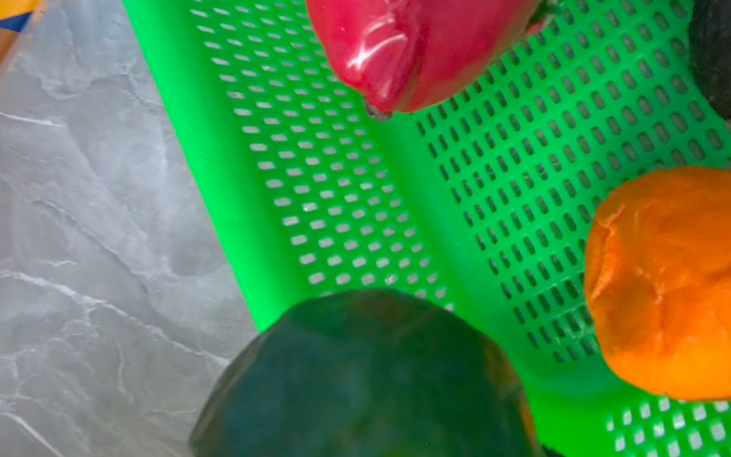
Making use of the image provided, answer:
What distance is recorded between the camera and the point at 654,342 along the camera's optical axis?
132 millimetres

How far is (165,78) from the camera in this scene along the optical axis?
0.598 feet

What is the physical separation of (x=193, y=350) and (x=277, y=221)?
7.68 inches

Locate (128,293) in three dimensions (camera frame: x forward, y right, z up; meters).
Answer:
(0.367, -0.166, -0.042)

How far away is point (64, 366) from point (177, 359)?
134 mm

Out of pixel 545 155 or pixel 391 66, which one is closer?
pixel 391 66

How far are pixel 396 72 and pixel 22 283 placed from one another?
42.2 cm

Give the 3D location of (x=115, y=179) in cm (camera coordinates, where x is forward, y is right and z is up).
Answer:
(36.5, -17.6, 3.4)

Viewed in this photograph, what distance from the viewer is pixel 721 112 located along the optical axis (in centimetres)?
14.7

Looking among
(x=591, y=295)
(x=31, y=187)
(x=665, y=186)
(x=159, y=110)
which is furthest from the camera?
(x=31, y=187)

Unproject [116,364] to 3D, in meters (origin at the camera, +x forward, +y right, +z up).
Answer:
(0.381, -0.179, -0.091)

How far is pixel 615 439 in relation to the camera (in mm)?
178

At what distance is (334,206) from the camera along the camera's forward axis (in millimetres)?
199

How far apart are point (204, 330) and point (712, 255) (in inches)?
11.34

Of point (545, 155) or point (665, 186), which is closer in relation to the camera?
point (665, 186)

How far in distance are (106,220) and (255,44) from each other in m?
0.225

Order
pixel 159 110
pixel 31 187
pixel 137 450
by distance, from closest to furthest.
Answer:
pixel 159 110, pixel 137 450, pixel 31 187

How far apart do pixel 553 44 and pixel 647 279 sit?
0.352 ft

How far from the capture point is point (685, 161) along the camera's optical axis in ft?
0.587

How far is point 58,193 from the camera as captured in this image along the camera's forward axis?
0.402 meters

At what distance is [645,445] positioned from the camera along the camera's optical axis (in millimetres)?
164

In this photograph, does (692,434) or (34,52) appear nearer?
(692,434)

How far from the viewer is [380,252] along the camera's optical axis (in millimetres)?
204
